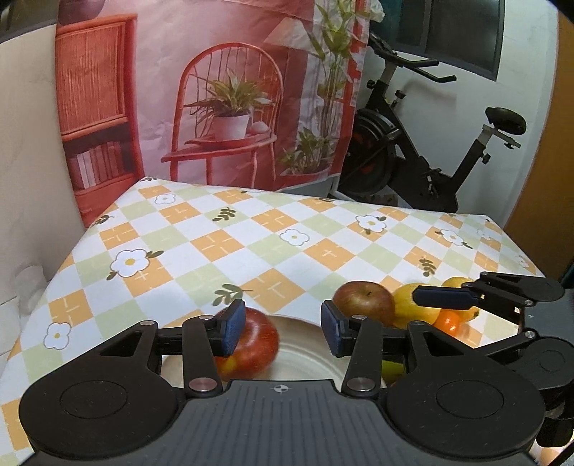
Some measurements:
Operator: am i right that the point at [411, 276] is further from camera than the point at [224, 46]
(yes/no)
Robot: no
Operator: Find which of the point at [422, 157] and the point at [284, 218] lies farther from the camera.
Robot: point at [422, 157]
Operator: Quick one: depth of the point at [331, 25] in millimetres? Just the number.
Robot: 827
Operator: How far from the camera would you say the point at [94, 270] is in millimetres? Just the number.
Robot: 295
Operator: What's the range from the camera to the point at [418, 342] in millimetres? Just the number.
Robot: 78
